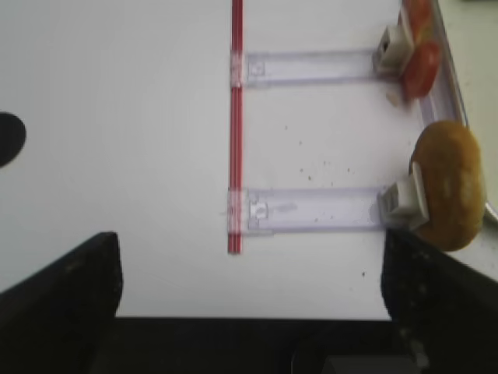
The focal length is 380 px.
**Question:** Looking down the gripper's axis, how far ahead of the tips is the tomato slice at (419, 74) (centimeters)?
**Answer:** 19.9 centimeters

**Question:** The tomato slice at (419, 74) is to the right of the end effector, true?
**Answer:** yes

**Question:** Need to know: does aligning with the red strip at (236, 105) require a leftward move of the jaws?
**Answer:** yes

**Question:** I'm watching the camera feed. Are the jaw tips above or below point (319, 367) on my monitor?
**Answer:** above

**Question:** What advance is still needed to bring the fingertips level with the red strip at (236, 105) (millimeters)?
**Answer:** 241 millimeters

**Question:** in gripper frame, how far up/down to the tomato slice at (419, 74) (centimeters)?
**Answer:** up by 3.0 centimeters

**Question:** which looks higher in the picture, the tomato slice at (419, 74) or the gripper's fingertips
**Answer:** the tomato slice at (419, 74)

